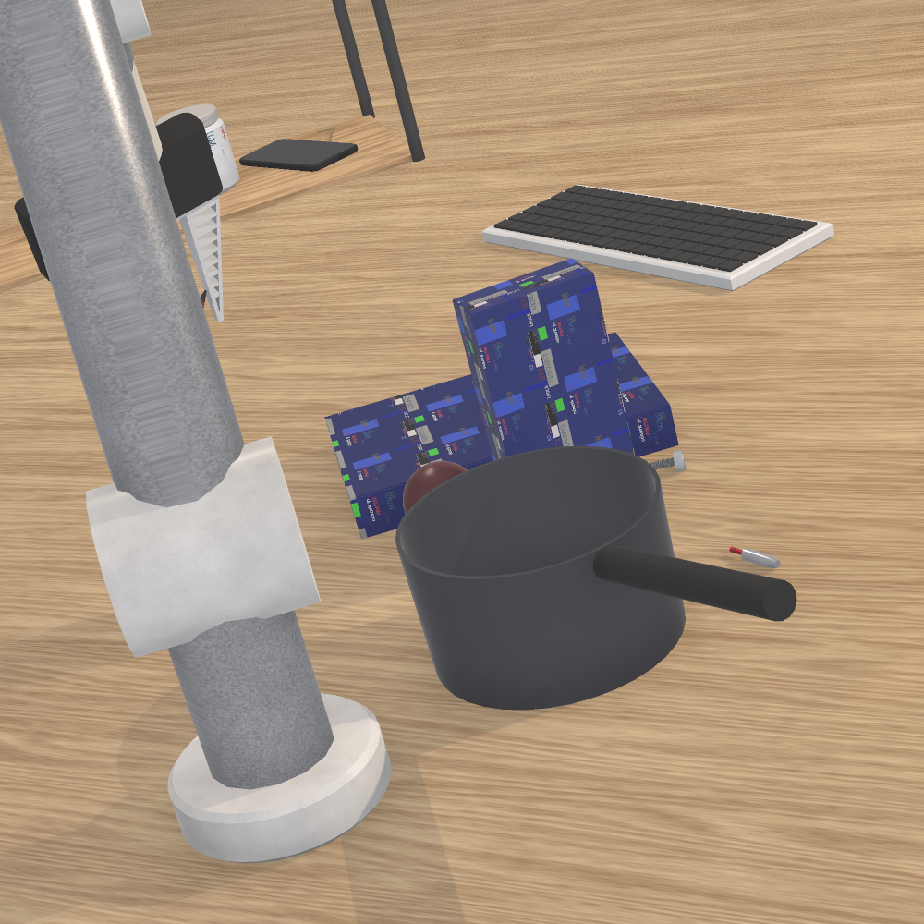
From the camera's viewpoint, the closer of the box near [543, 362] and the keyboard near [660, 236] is the box.
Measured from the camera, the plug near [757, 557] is 1.34 m away.
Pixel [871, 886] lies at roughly 1.03 m from the camera.
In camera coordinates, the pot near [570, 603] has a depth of 1.22 m.
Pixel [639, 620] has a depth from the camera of 1.25 m.
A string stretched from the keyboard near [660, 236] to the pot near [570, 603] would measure 0.76 m.
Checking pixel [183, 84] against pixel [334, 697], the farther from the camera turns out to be pixel [183, 84].
